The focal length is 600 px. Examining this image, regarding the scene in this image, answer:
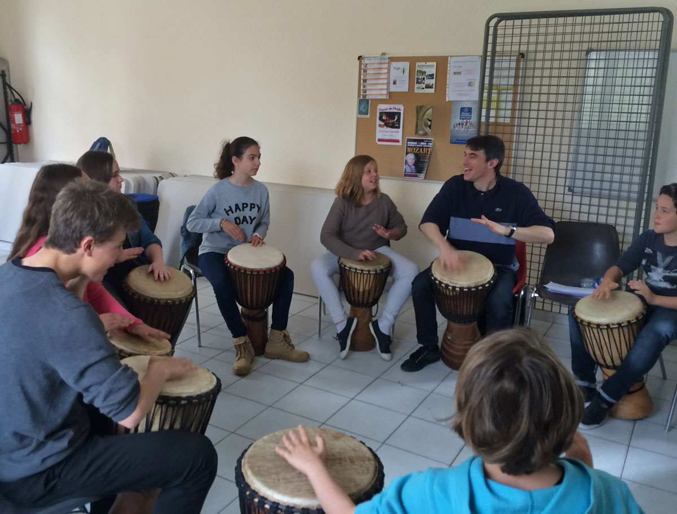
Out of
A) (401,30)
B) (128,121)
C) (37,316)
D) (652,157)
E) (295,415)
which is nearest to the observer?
(37,316)

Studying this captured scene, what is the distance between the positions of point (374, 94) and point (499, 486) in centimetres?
343

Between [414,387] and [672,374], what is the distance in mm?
1440

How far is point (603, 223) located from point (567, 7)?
1.27 meters

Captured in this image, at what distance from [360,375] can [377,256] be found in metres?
0.69

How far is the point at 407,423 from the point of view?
2662 millimetres

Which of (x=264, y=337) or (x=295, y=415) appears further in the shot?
(x=264, y=337)

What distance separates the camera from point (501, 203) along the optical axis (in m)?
3.22

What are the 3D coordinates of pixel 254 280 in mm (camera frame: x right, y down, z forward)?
(-440, 123, 3152)

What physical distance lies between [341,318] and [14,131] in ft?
13.9

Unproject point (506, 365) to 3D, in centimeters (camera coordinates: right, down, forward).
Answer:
(28, 18, 100)

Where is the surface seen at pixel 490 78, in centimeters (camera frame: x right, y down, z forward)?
(89, -105, 353)

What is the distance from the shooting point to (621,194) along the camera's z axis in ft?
11.7

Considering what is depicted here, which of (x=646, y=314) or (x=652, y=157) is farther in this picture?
(x=652, y=157)

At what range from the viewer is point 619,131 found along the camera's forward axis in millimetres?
3494

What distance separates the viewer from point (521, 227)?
319 cm

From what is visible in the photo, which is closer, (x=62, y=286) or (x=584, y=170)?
(x=62, y=286)

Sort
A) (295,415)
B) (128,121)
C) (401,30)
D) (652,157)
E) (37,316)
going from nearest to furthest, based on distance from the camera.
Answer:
1. (37,316)
2. (295,415)
3. (652,157)
4. (401,30)
5. (128,121)

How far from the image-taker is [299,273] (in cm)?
444

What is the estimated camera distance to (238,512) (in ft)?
6.64

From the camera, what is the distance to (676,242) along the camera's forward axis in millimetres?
2646

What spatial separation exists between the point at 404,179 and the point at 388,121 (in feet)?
1.35

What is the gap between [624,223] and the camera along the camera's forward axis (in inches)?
140
